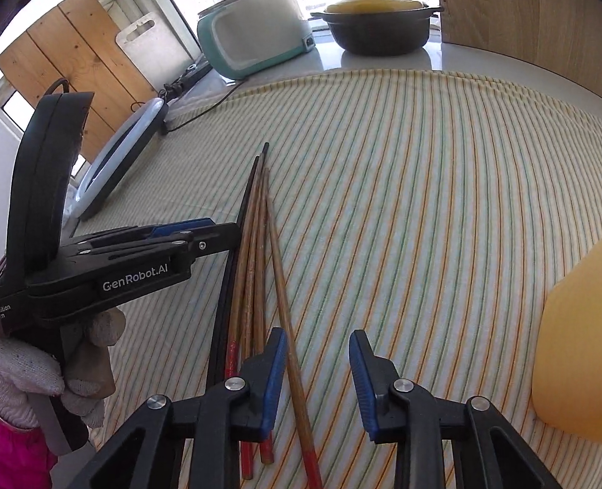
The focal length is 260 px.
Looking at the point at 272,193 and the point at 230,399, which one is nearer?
the point at 230,399

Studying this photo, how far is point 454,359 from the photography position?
0.363 ft

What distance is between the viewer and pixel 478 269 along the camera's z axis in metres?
0.13

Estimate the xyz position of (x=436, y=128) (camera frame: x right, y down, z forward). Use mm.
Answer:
(115, -103, 188)

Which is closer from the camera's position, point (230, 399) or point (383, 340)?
point (230, 399)

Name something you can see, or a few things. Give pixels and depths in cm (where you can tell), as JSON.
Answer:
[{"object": "chopsticks", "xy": [261, 243], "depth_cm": 17.9}, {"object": "yellow cup", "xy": [597, 332]}]

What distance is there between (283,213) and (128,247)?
0.11 metres

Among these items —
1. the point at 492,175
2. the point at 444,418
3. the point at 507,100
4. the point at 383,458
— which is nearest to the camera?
the point at 444,418

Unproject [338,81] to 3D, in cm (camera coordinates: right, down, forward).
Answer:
(4.2, -19.4, 26.4)

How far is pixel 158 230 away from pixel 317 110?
0.626 ft

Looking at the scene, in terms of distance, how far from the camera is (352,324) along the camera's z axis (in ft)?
0.45

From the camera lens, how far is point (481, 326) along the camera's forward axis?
0.11 m

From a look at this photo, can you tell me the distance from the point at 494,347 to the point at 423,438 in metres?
0.09

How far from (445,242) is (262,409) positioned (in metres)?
0.14

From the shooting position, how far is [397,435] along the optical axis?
0.186ft

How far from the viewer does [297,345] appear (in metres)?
0.14

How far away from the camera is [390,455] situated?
0.315 ft

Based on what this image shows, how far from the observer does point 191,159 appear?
0.28m
